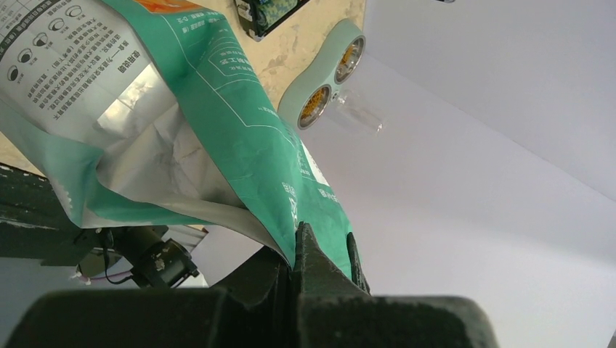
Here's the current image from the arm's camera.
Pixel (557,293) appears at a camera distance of 29.1in.
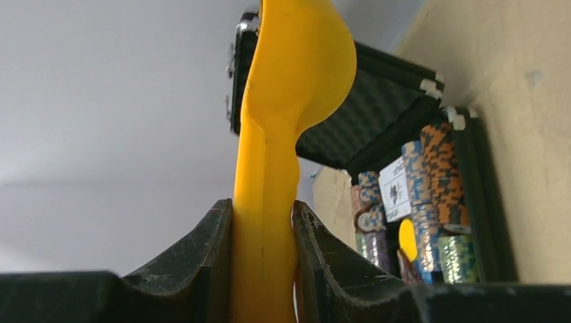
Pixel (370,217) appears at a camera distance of 21.7in.
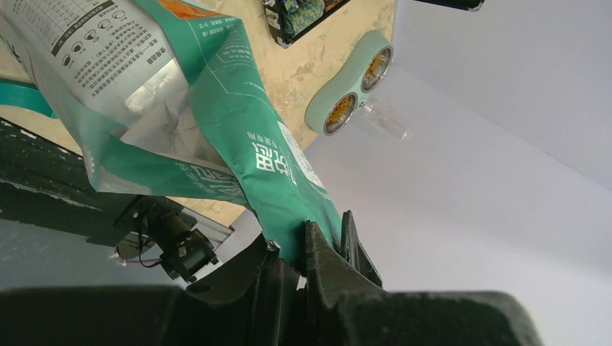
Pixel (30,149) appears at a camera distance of 14.2in.
